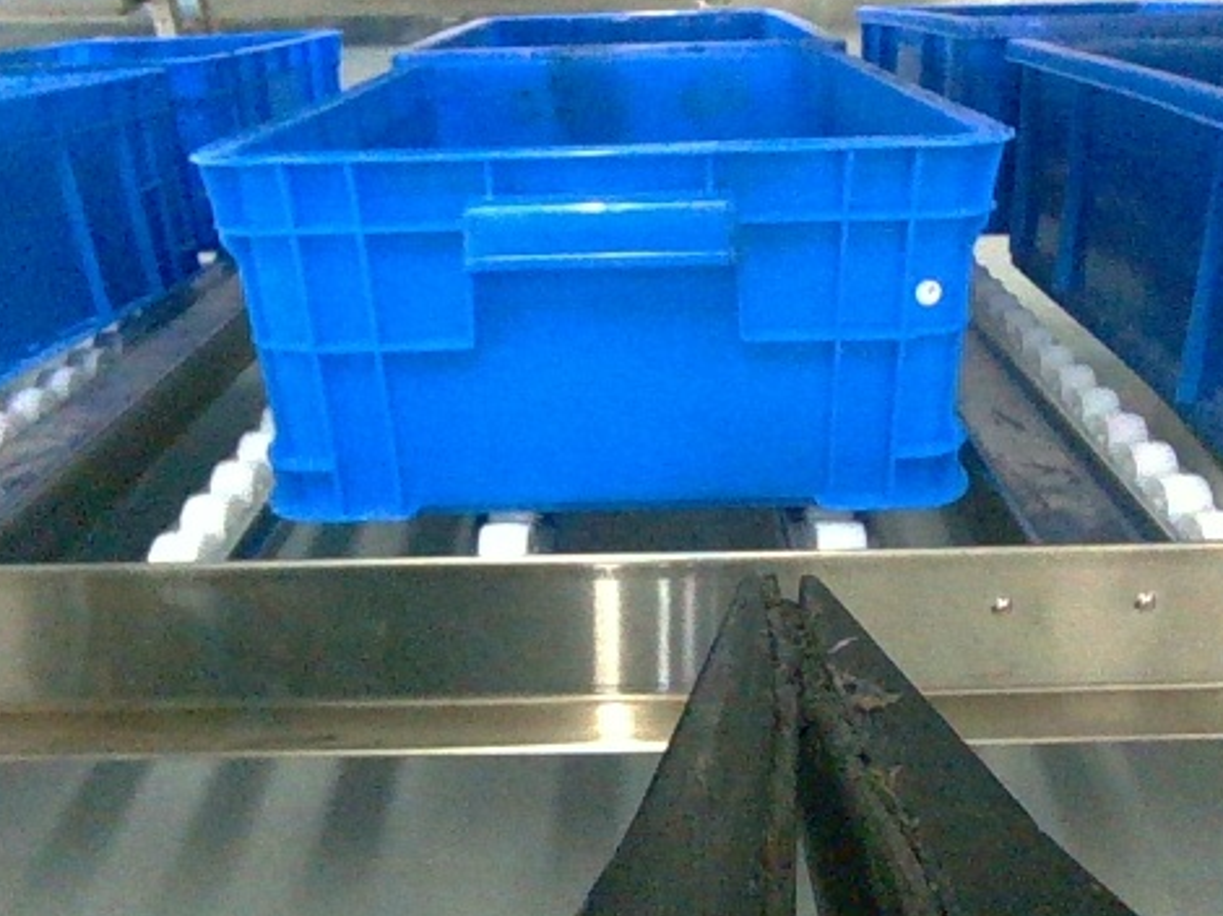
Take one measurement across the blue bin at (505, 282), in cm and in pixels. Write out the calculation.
Physical span ≈ 28.7 cm
Endpoints: (246, 288), (969, 273)
Span in the image = sqrt((969 - 246)^2 + (288 - 273)^2) = 723 px
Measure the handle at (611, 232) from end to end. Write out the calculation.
Physical span ≈ 9.8 cm
Endpoints: (464, 236), (732, 230)
Span in the image = sqrt((732 - 464)^2 + (236 - 230)^2) = 268 px
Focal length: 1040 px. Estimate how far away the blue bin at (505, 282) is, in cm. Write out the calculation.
Depth = focal length * physical span / span in the image = 1040 * 28.7 / 723 = 41.3 cm
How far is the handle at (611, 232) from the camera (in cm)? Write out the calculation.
Depth = focal length * physical span / span in the image = 1040 * 9.8 / 268 = 38.0 cm
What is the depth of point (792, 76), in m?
0.785
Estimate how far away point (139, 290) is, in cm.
75.8
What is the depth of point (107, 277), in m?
0.717
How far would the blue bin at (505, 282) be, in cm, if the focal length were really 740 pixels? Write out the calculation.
Depth = focal length * physical span / span in the image = 740 * 28.7 / 723 = 29.4 cm
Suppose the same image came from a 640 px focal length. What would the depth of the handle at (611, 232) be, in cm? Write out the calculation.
Depth = focal length * physical span / span in the image = 640 * 9.8 / 268 = 23.4 cm
